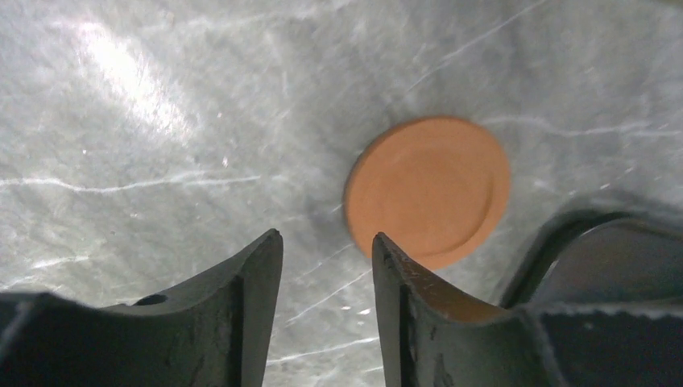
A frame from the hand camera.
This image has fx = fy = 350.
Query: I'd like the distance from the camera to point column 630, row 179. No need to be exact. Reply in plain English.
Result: Close to 0.21 m.
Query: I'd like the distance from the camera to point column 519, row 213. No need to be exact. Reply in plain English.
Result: Close to 0.20 m.
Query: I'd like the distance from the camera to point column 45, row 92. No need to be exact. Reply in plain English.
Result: Close to 0.14 m.
